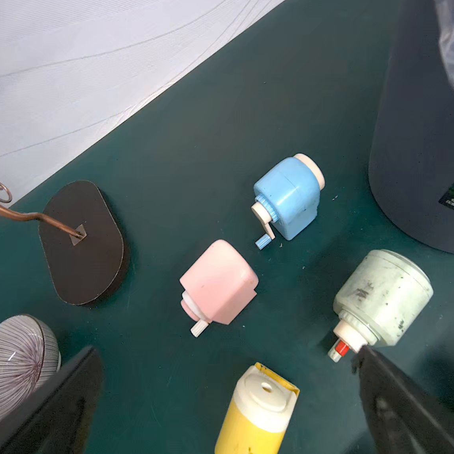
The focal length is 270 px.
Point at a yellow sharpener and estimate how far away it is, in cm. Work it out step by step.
Pixel: (259, 412)
Endpoints: (228, 407), (286, 428)
Apparent size = √((286 - 228)² + (428 - 407)²) = 62 px
Real size ≈ 4.6 cm
Distance from the camera = focal length · real size / apparent size = 270 · 4.6 / 62 = 20.0 cm
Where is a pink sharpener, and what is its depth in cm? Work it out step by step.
Pixel: (220, 279)
Endpoints: (189, 316), (244, 258)
Apparent size = √((244 - 189)² + (316 - 258)²) = 80 px
Real size ≈ 7.7 cm
Distance from the camera = focal length · real size / apparent size = 270 · 7.7 / 80 = 26.0 cm
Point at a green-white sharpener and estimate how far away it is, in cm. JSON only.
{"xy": [384, 297], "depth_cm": 21.0}
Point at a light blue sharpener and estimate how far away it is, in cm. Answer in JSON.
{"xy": [289, 198], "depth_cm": 28.1}
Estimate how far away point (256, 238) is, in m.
0.355
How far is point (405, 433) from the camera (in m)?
0.070
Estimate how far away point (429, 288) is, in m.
0.213
